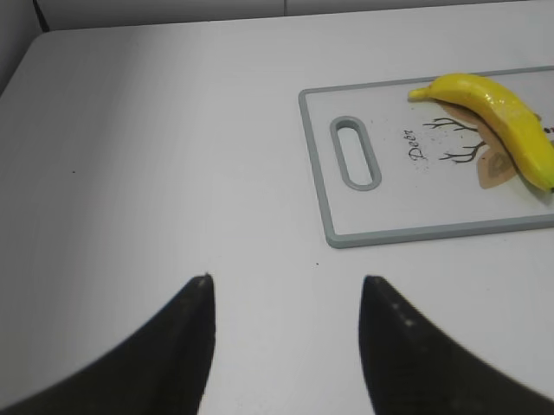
From where the picture was taken, the spot at (428, 188) is about 41.8 cm away.
Checking the spot at (43, 293) against the spot at (150, 103), the farther from the camera turns out to be the spot at (150, 103).
Measured from the camera, the spot at (44, 394) is 6.5 cm away.
